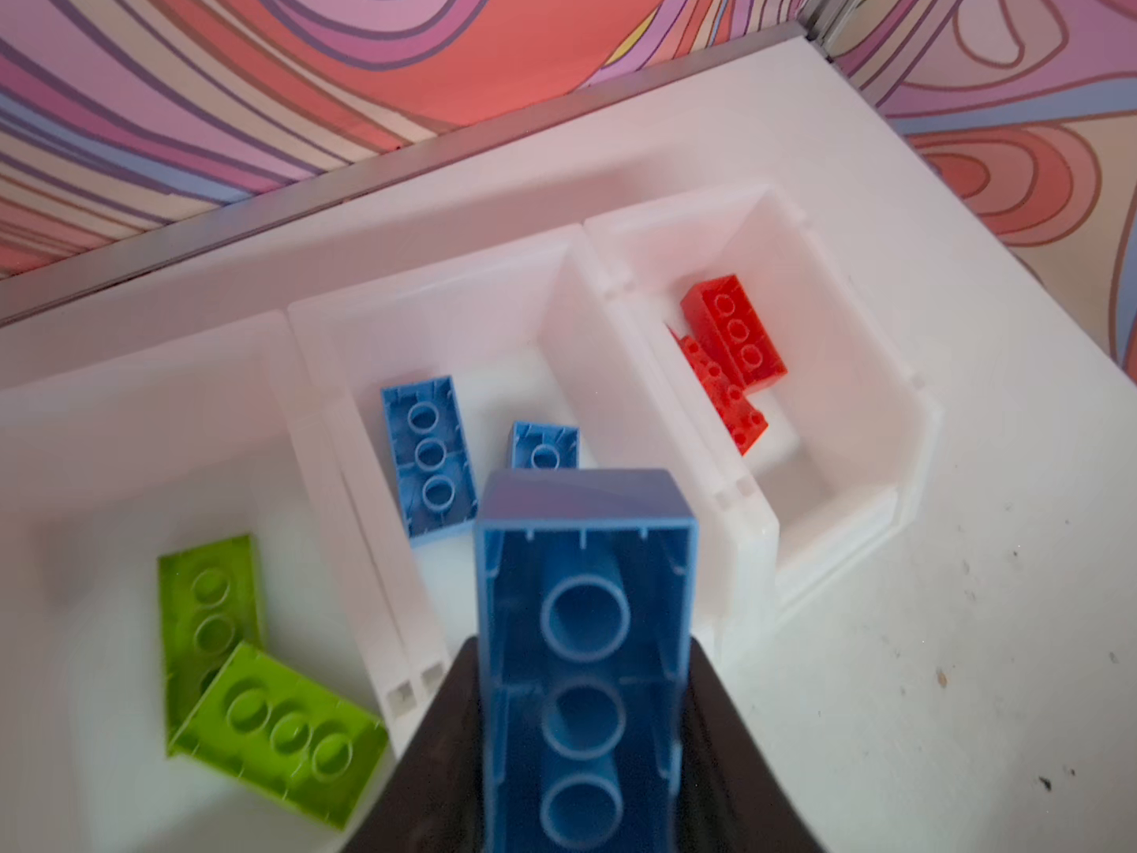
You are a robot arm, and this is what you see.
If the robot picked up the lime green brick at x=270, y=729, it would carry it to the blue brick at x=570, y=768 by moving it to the right in the frame.
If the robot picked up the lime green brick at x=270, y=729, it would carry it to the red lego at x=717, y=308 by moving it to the right in the frame.
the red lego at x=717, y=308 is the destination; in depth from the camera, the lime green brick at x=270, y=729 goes farther
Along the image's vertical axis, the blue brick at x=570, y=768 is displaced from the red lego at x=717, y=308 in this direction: down.
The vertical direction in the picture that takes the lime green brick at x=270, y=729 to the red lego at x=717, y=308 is up.
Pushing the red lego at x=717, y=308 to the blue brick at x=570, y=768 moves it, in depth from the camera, closer
